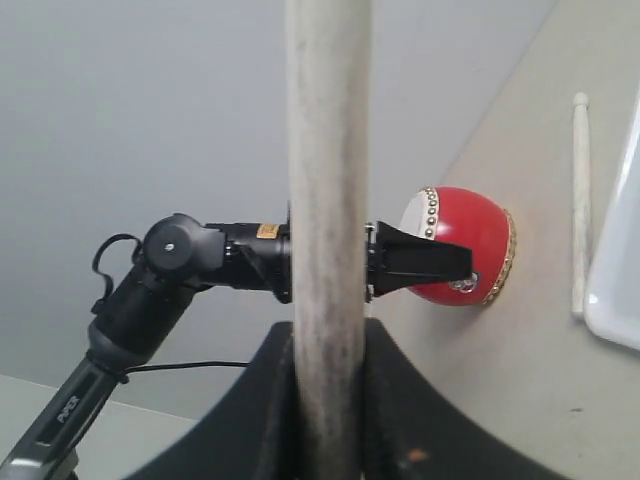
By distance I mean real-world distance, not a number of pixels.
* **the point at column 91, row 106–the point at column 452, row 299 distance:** 63.7 cm.
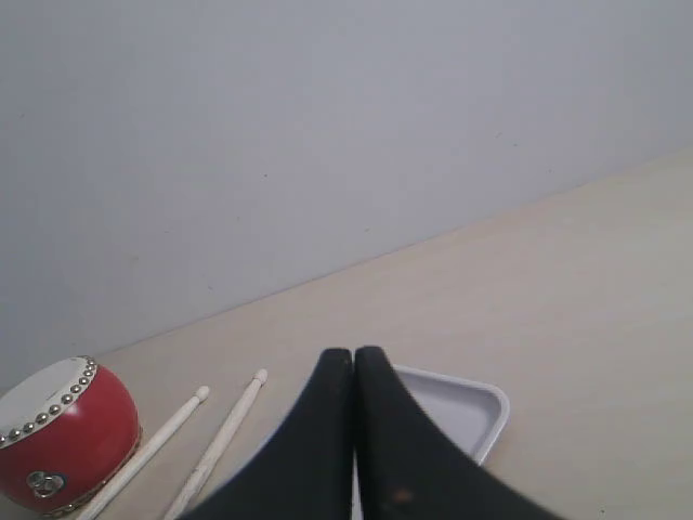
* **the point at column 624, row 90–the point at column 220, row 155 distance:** 47.3 cm.
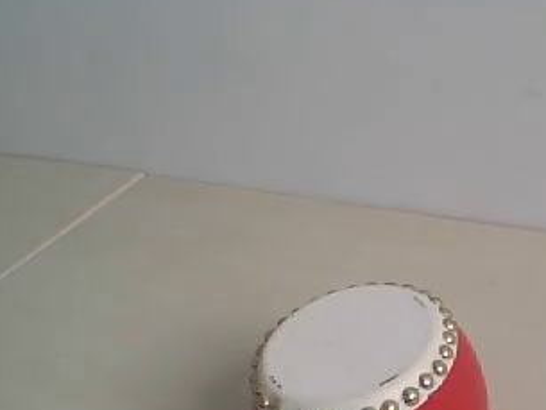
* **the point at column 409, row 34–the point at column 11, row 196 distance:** 61.2 cm.
